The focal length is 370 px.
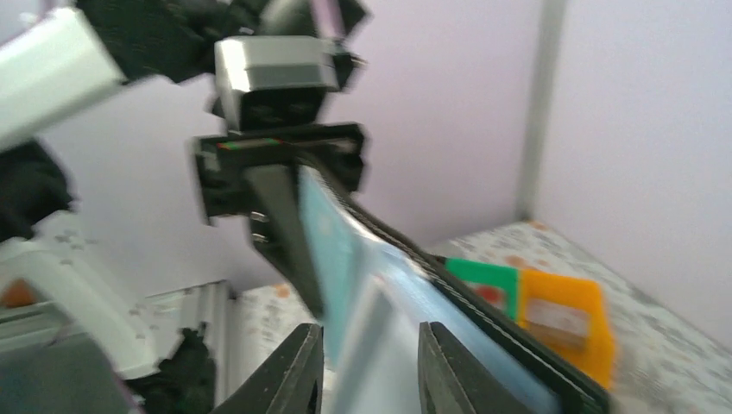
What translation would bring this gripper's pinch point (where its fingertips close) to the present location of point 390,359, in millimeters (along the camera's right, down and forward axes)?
(6, 15, 27)

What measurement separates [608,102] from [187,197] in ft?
2.569

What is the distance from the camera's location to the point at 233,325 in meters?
0.679

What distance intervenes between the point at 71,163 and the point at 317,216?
0.634m

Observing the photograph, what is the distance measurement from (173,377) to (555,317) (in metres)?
0.545

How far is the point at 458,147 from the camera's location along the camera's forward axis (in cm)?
80.5

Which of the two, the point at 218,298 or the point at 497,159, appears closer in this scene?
the point at 218,298

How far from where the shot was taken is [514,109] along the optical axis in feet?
2.636

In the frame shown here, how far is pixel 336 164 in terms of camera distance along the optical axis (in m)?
0.204

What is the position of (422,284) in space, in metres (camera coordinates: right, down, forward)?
(0.017, 0.023, 0.117)

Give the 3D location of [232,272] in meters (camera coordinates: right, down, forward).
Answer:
(-0.285, 0.130, 0.781)

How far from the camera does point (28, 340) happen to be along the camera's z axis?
0.663 m

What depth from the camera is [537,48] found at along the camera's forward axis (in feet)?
2.460

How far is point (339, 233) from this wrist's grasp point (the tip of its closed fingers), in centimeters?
6.1

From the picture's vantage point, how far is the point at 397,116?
73.0cm

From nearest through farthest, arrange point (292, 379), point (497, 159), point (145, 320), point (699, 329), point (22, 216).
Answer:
point (292, 379)
point (22, 216)
point (145, 320)
point (699, 329)
point (497, 159)

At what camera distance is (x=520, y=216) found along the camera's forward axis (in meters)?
0.939

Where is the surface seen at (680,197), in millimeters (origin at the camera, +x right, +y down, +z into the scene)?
(492, -19, 576)

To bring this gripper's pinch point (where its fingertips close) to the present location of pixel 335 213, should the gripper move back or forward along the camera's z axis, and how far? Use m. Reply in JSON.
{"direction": "forward", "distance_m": 0.056}

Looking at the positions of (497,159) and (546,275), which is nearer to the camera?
(546,275)

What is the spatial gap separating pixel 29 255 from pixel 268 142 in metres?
0.302

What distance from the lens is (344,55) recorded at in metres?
0.165

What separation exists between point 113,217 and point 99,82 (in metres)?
0.492

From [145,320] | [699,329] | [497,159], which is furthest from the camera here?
[497,159]

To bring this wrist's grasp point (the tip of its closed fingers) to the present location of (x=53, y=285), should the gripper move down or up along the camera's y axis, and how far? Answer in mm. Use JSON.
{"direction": "down", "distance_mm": 40}

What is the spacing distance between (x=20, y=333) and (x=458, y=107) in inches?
37.18

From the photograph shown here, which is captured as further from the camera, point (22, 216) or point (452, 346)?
point (22, 216)
